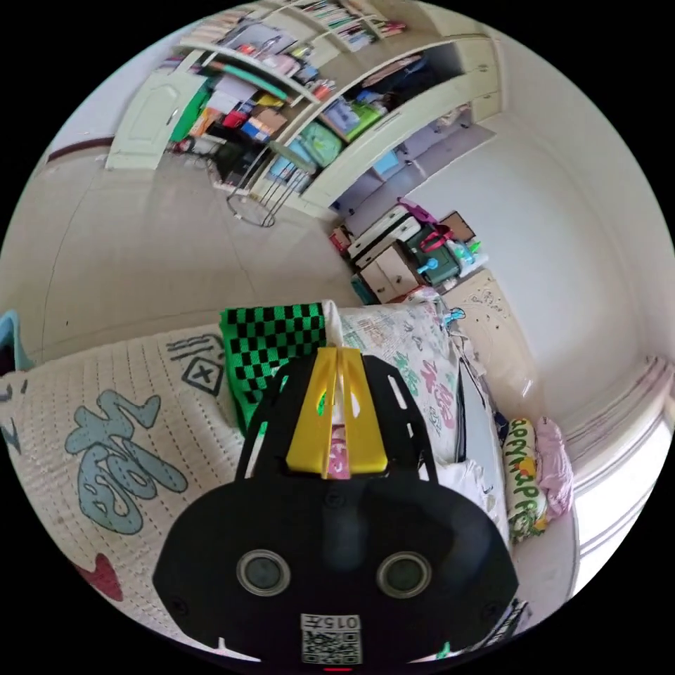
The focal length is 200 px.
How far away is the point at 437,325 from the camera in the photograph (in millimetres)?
1780

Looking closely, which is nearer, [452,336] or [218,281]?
[218,281]

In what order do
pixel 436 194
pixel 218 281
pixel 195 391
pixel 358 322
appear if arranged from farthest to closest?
pixel 436 194 > pixel 218 281 > pixel 358 322 > pixel 195 391

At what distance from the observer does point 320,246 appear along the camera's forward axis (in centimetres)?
256.9

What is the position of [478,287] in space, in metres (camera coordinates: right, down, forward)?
(2.096, -0.847, 2.470)

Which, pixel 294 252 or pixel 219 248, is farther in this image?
pixel 294 252

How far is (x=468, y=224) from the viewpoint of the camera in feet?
7.62

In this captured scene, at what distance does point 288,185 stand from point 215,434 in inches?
123.89

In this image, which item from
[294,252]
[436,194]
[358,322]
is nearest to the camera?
[358,322]

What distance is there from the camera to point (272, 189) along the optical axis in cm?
213.6

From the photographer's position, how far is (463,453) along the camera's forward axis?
2.284ft

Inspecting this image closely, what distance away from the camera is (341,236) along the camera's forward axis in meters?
2.91

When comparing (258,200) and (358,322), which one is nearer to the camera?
(358,322)

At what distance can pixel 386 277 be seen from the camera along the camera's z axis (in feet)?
7.86

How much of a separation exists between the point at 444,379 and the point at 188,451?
3.941 feet

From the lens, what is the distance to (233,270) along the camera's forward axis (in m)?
1.34

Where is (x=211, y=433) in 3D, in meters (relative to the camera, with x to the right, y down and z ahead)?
(-0.151, 0.105, 0.189)

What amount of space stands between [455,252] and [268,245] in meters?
2.34

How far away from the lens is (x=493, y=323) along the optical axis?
7.945 ft

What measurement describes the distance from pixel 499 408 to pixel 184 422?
3.71 m

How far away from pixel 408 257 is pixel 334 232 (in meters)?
1.32

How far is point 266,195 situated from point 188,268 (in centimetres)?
188.5

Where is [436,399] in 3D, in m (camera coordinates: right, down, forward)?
(0.442, 0.251, 0.809)
